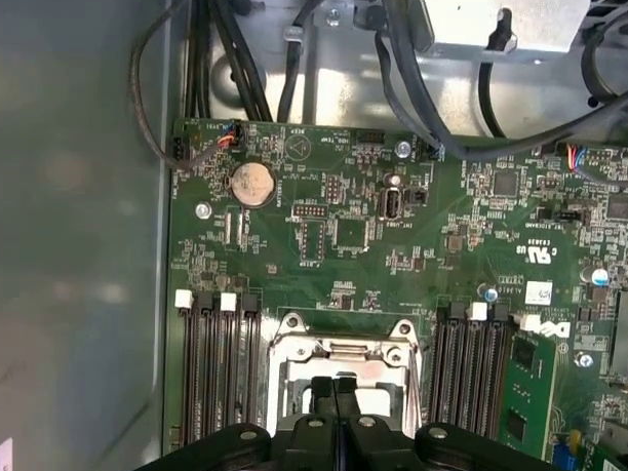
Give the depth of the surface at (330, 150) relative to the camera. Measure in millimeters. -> 196 millimeters from the camera.
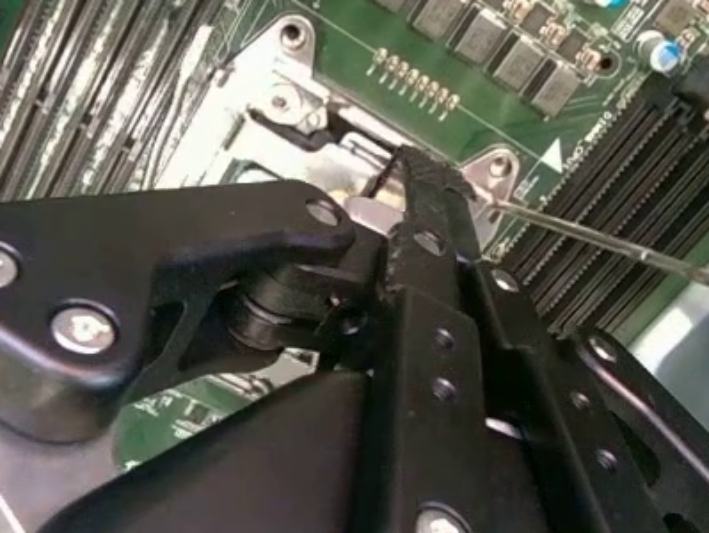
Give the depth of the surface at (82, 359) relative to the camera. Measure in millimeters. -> 66 millimeters from the camera.
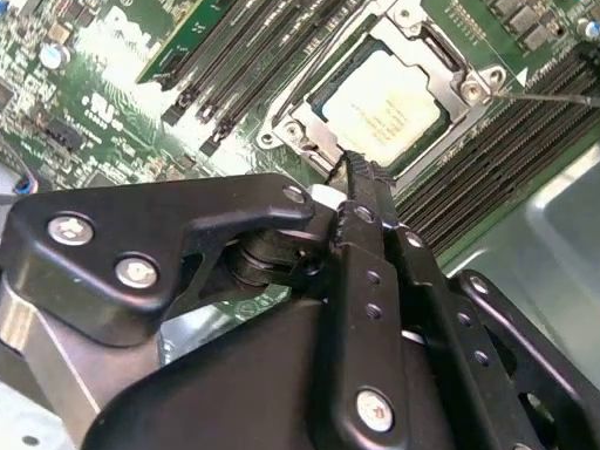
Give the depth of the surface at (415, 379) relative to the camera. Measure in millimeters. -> 81 millimeters from the camera.
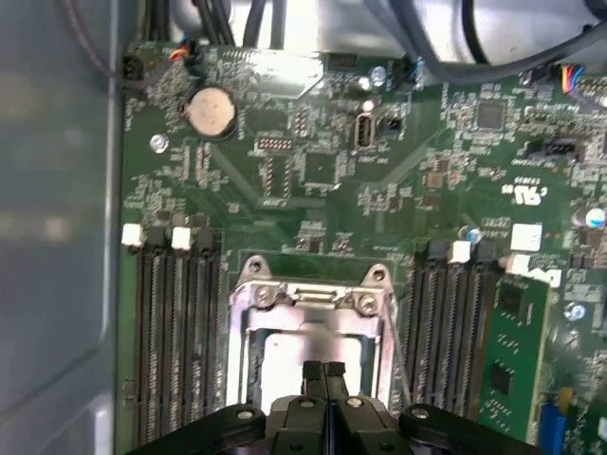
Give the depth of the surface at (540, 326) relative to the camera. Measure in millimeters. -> 140 millimeters from the camera.
